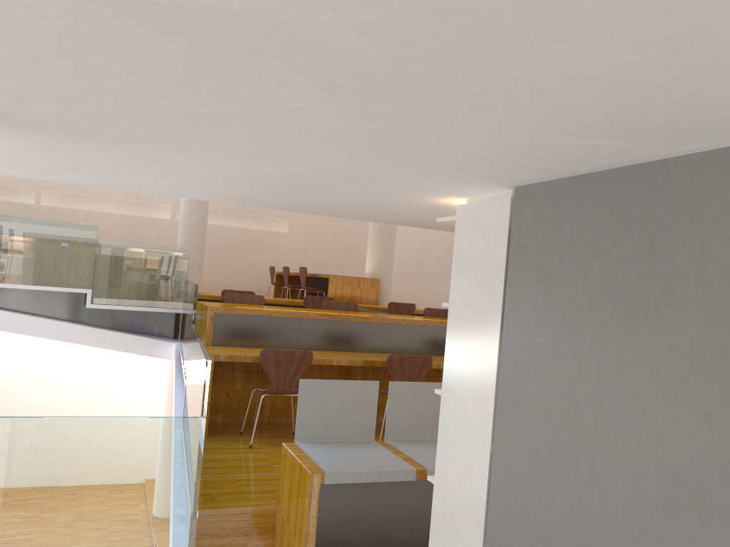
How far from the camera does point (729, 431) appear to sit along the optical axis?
1262 mm

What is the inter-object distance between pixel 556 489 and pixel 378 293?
7313 mm

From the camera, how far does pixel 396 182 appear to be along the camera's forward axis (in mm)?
2135

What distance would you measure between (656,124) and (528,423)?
0.97 m

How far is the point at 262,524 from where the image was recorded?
328cm

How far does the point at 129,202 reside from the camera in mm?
11387

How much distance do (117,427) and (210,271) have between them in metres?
9.02

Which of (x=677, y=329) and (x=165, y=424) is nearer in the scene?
(x=677, y=329)

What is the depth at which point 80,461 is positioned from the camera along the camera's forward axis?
9.36ft

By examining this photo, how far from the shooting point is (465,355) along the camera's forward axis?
2216 mm

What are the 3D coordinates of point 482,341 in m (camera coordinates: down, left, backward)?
(0.23, -0.39, -2.12)

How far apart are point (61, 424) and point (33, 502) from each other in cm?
35

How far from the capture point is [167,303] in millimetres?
7920

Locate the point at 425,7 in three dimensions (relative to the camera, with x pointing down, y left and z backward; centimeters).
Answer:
(-33, -8, -79)

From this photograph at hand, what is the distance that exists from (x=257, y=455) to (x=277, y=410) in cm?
101

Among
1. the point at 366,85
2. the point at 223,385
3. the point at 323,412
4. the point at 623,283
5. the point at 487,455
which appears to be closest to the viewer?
the point at 366,85

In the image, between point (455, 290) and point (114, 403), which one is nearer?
point (455, 290)

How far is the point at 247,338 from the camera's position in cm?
516

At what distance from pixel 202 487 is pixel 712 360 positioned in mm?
2901

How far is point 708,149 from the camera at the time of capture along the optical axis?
1.35 m

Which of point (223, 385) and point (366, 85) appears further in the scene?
point (223, 385)

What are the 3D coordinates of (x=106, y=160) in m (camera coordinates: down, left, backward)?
(-0.39, 0.90, -2.19)

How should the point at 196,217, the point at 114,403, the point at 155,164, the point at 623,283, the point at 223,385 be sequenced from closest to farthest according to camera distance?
the point at 623,283, the point at 155,164, the point at 223,385, the point at 196,217, the point at 114,403
